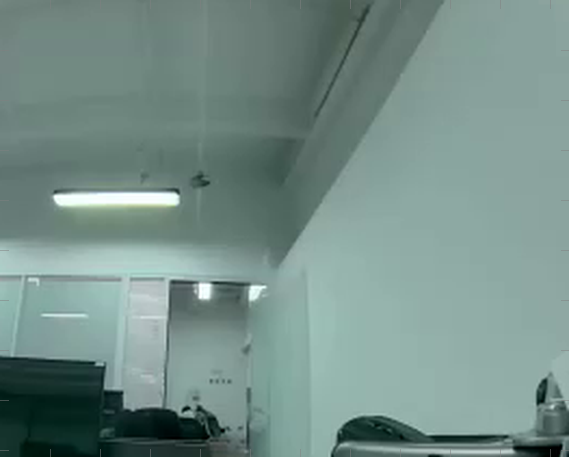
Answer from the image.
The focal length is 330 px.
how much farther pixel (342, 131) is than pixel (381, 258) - 1.33 m
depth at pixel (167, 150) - 3.98 m
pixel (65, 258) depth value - 3.54 m
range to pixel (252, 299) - 3.96 m
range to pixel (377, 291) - 2.02 m
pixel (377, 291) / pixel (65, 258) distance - 3.62 m
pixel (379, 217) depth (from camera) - 2.13 m
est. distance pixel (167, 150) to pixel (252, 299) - 2.13 m
